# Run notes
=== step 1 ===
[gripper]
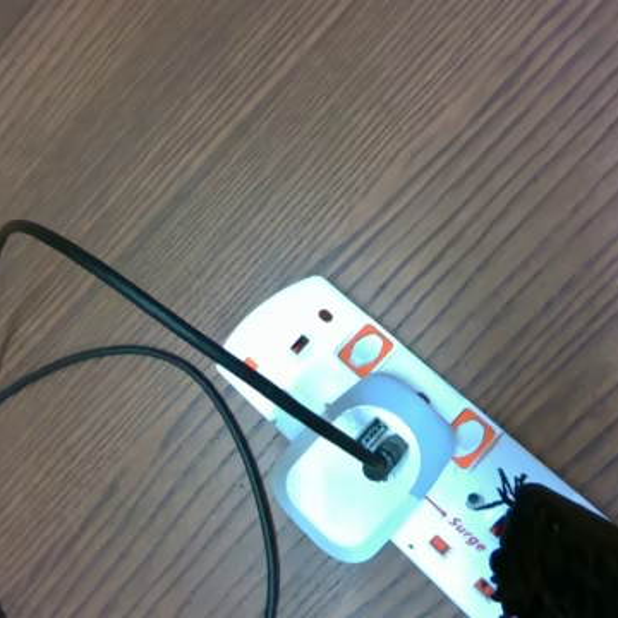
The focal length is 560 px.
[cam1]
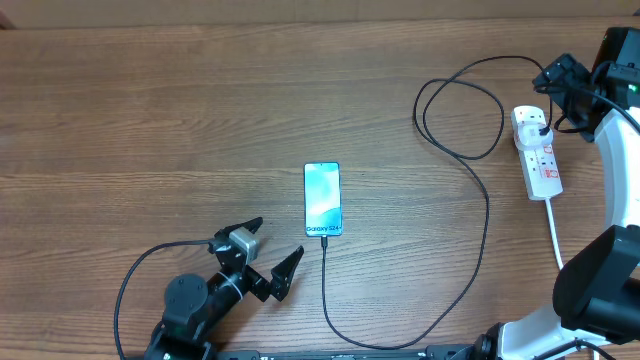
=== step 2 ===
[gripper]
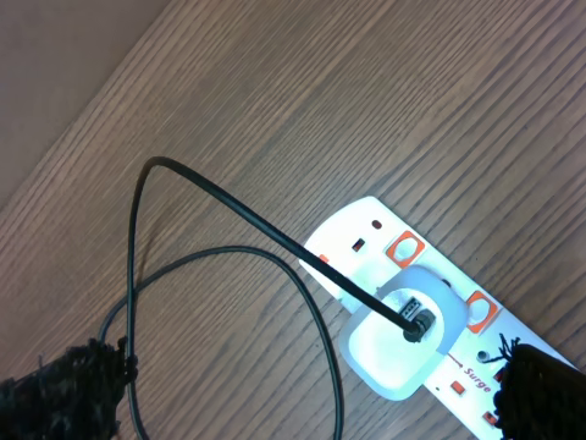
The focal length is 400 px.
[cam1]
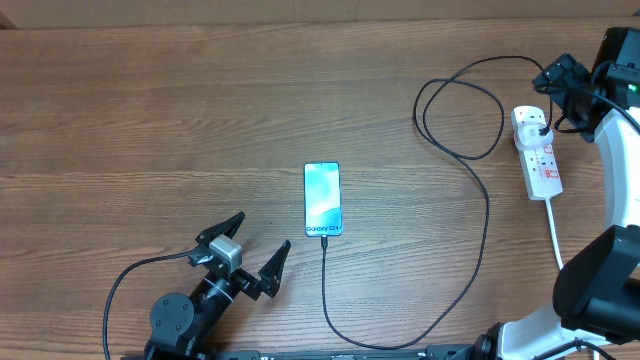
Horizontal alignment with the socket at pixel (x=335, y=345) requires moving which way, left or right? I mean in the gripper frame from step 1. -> right
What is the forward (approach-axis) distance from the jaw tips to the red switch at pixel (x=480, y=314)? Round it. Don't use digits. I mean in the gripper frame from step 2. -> eleven centimetres
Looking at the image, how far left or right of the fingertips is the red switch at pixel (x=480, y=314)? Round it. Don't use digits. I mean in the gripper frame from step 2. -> nine centimetres right
